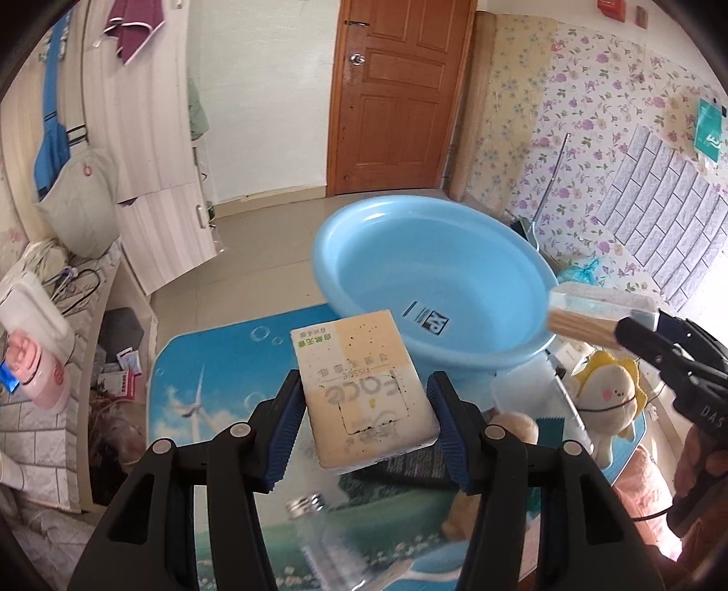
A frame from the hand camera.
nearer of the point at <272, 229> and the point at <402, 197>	point at <402, 197>
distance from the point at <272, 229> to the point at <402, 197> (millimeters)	1182
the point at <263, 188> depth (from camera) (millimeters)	1431
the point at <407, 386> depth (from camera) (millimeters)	108
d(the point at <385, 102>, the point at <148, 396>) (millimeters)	1711
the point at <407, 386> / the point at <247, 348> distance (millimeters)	214
